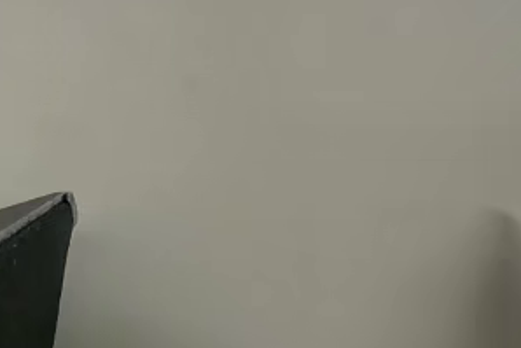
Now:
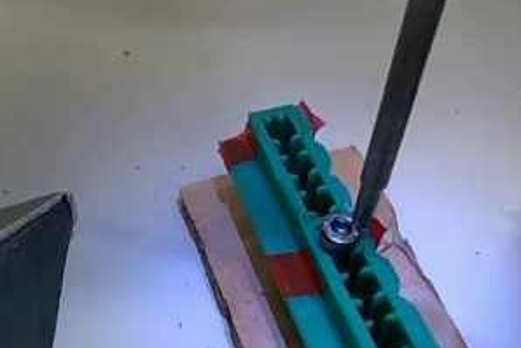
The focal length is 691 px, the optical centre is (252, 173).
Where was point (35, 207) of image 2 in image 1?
on the gripper
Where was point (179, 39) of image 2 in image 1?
out of view
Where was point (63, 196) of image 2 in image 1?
on the gripper
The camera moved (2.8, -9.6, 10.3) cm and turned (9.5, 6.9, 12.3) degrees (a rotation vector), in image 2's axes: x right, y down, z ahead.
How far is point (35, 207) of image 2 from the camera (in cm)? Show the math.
Same point in image 1: it moves with the camera, so can't triangulate
Depth ≈ 9.0 cm
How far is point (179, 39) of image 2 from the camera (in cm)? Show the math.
Same point in image 1: out of view, so can't triangulate
Depth ≈ 13.9 cm
